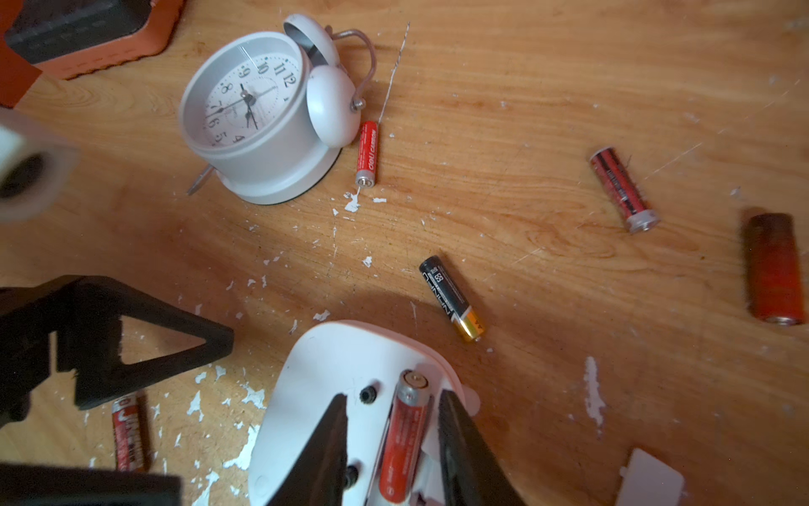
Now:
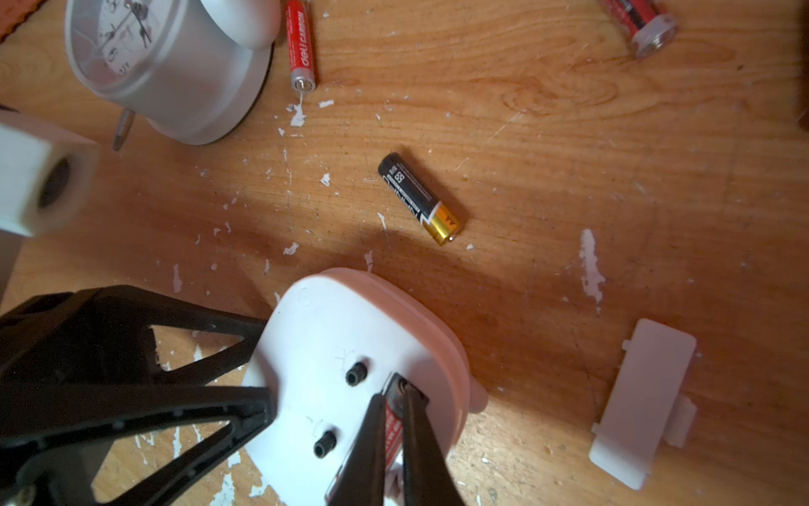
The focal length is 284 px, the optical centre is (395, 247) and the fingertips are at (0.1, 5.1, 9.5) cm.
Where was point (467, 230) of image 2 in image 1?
[489, 335]
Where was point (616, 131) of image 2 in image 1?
[614, 281]
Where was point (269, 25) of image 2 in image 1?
[350, 134]
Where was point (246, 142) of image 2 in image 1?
[300, 212]
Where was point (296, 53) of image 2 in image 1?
[365, 159]
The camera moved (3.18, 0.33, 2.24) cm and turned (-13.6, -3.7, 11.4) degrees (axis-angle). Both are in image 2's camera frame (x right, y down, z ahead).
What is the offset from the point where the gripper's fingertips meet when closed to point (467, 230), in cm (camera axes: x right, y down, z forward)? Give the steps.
In image 1: (489, 335)
Lens distortion: small
Without the rotation = (489, 335) rotated by (13.6, 3.7, -11.4) degrees = (515, 245)
Parallax in x = 515 - 467 = 48 px
Pixels from centre = 515 - 395 = 120 px
Depth = (focal length × move right - pixels from centre × move ahead) / parallax = (284 × 3.18 - 120 × 2.24) / 48 = (903.12 - 268.8) / 48 = 634.32 / 48 = 13.2 cm
Right of the camera = (x - centre x) × depth / focal length = (467 - 395) × 13.2 / 284 = 3.3 cm
Down from the camera = (y - centre y) × depth / focal length = (230 - 247) × 13.2 / 284 = -0.8 cm
From the fingertips = (right, down, depth) - fingertips = (3.3, -0.8, 13.2) - (0.1, 5.1, 9.5) = (3.2, -5.9, 3.7) cm
Between the fingers? no
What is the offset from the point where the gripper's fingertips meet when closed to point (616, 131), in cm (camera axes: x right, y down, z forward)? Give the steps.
In image 1: (614, 281)
Lens distortion: small, but non-square pixels can throw off triangulation
Depth ≈ 11.8 cm
Right of the camera ≈ 9.2 cm
Down from the camera ≈ -4.5 cm
From the fingertips = (right, down, depth) - fingertips = (9.2, -4.5, 11.8) - (0.1, 5.1, 9.5) = (9.1, -9.6, 2.3) cm
Between the fingers? no
